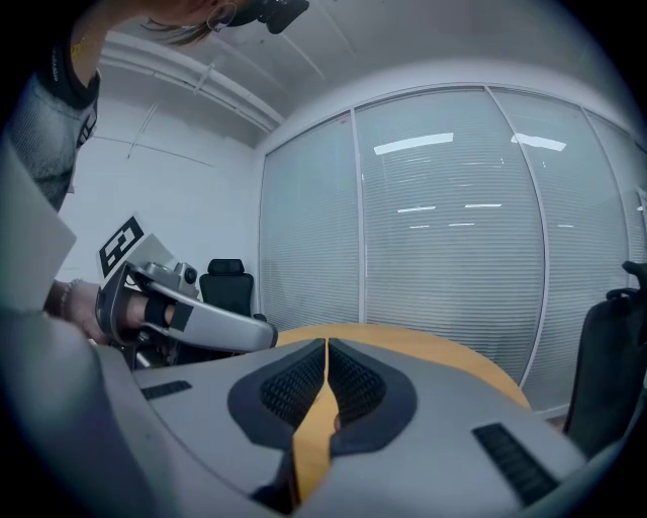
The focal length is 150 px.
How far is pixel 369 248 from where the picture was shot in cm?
92.2

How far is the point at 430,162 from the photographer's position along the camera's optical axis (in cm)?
70.8

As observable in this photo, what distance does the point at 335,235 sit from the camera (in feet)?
3.43

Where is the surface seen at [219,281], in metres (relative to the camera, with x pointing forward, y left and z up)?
(1.294, 1.016, -0.200)

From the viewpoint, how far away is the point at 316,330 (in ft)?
2.67

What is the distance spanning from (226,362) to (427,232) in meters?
0.94

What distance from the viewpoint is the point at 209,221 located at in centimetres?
131.5

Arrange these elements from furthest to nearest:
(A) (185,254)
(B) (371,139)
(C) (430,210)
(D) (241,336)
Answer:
(A) (185,254) → (B) (371,139) → (C) (430,210) → (D) (241,336)

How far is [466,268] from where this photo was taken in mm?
630

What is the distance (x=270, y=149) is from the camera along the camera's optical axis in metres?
1.45

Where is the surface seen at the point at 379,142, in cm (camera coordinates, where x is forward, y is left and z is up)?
(86.3, -37.2, 81.8)

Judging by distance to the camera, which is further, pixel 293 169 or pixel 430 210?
pixel 293 169

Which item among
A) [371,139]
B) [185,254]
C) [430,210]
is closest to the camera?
[430,210]

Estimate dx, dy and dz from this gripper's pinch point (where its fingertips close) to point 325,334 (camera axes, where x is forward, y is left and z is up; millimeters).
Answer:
(654, -4, -335)

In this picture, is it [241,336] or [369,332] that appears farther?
[369,332]

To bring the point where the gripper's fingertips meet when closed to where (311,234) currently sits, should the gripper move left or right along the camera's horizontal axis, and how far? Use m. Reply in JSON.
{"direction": "left", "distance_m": 0.097}

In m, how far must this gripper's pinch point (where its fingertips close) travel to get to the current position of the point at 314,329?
0.80

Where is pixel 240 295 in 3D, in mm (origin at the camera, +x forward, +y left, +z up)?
(1369, 839, -344)

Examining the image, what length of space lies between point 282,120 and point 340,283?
1923 mm

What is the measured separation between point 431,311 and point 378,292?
32.0cm

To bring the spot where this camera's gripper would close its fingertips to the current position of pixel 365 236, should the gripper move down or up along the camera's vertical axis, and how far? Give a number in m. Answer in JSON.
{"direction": "up", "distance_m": 0.208}

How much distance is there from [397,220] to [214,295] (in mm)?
1630

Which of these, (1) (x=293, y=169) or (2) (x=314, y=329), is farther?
(1) (x=293, y=169)

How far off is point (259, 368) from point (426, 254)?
907 millimetres

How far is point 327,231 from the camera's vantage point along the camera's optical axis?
1080 mm

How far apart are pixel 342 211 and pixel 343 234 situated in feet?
0.52

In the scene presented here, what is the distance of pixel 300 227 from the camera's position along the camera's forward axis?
3.968ft
